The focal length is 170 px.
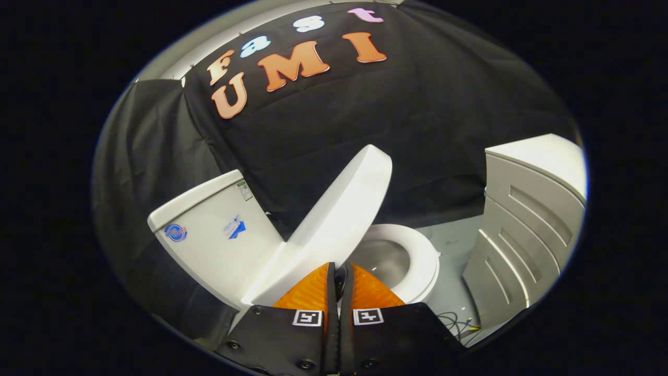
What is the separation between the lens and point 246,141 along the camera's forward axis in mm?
1185

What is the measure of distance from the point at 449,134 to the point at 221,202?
4.359ft

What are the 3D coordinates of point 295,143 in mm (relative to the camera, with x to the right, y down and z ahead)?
(-311, -392, 1143)

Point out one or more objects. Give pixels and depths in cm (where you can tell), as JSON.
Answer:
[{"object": "open bowl", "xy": [385, 261]}, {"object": "white toilet lid", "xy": [339, 209]}, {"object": "tank", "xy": [213, 235], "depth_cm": 39.1}, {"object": "white cabinet", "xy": [527, 224]}, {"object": "white seat ring", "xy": [424, 261]}]

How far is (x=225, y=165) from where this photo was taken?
128.5 cm

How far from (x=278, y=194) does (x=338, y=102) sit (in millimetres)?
994

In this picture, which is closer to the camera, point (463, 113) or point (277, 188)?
point (463, 113)

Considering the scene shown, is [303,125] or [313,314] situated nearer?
[313,314]

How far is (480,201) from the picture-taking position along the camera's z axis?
1.036 meters

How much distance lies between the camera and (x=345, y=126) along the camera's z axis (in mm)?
1033

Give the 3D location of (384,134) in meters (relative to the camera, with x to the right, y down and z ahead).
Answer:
(0.302, -0.419, 1.020)

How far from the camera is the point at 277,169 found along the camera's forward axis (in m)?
1.286

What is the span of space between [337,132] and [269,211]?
108.9 cm

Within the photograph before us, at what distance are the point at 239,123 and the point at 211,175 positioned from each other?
23.04 inches

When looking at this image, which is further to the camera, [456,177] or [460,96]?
[456,177]

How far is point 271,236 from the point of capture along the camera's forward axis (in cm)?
66.4

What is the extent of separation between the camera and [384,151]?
1.081m

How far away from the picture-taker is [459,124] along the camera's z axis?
838 millimetres
